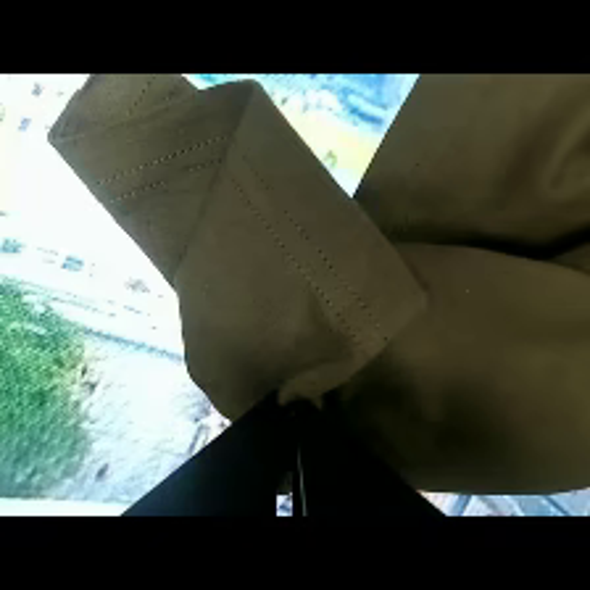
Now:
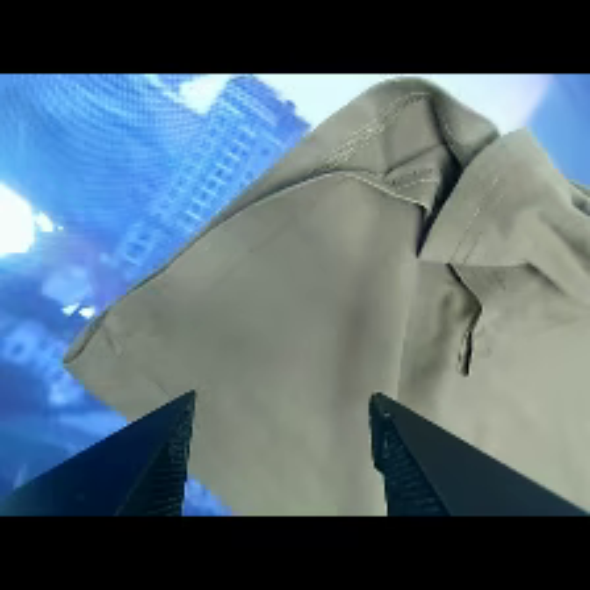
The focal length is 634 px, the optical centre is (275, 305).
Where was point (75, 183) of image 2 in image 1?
out of view
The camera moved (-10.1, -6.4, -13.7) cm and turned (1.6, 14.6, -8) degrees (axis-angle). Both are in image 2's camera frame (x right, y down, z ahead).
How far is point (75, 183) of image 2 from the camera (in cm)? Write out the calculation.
Match in image 1: out of view, so can't triangulate
Estimated depth ≈ 25.8 cm
